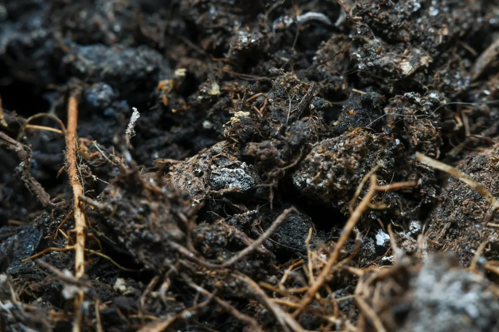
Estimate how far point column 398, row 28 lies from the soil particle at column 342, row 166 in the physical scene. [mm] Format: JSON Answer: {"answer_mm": 33}
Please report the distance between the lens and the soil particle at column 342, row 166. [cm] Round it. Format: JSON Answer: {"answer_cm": 10}
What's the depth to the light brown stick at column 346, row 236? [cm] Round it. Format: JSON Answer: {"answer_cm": 9}
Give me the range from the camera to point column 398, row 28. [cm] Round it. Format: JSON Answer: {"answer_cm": 11}
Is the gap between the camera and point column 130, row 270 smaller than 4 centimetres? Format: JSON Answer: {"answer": false}
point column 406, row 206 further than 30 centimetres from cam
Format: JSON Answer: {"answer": false}
